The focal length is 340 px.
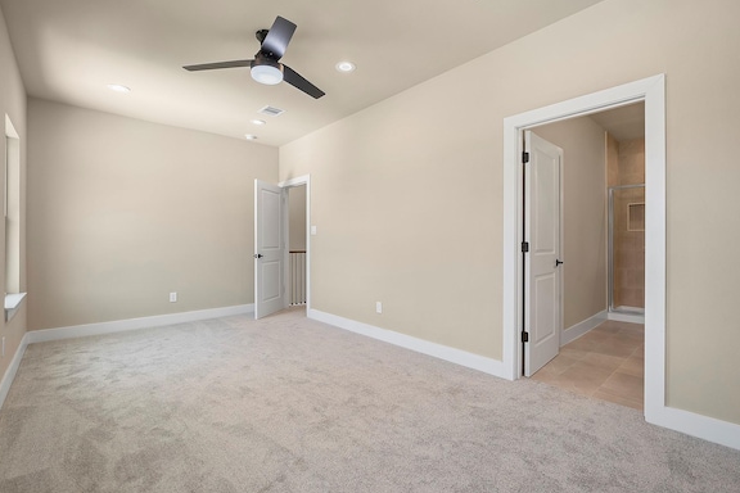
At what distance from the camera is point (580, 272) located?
428cm

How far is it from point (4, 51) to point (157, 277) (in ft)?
9.58

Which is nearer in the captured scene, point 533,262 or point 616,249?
point 533,262

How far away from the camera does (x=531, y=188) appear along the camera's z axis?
2920 mm

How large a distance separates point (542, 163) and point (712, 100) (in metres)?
1.23

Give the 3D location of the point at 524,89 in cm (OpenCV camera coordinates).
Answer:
(124, -126, 277)

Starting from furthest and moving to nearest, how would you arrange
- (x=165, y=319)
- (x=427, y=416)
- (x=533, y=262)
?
(x=165, y=319)
(x=533, y=262)
(x=427, y=416)

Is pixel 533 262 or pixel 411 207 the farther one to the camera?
pixel 411 207

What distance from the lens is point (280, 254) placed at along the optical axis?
5742 millimetres

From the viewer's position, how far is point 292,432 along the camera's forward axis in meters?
2.07

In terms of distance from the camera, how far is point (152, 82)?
353cm

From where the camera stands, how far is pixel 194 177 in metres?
5.12

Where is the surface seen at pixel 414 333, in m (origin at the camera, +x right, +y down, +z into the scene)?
(0.47, 0.92, 3.63)

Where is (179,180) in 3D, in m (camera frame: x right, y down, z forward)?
(-2.76, -0.96, 4.99)

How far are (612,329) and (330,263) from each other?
3.79 metres

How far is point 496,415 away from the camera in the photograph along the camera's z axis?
2.26 meters

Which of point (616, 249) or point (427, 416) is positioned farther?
point (616, 249)

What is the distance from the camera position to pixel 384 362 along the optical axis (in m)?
3.26

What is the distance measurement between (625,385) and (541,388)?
0.68m

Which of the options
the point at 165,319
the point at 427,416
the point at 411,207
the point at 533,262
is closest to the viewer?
the point at 427,416

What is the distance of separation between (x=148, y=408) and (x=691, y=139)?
3.85 meters

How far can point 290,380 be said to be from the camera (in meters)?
2.84

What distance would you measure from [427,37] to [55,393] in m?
3.97
